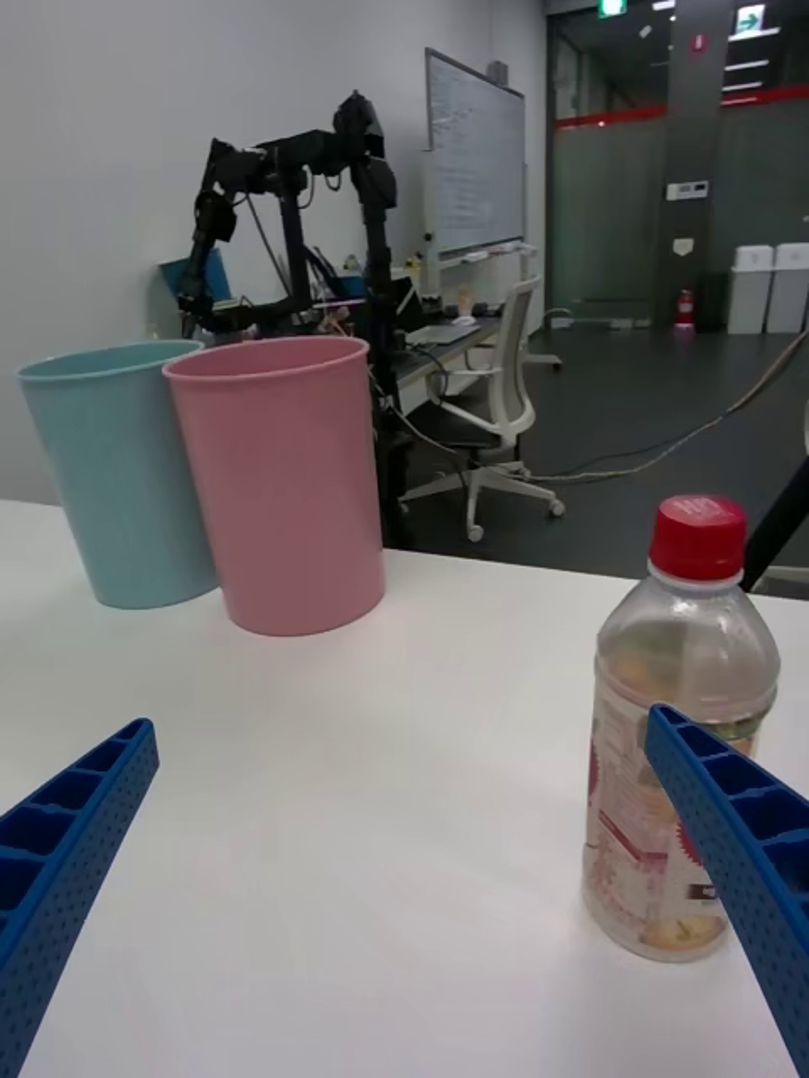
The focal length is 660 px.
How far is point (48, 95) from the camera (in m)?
1.688
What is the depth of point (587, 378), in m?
4.762
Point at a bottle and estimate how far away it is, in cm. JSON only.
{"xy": [691, 630], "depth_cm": 23.4}
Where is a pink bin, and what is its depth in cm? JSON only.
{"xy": [282, 462], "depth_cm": 49.0}
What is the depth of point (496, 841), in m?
0.361
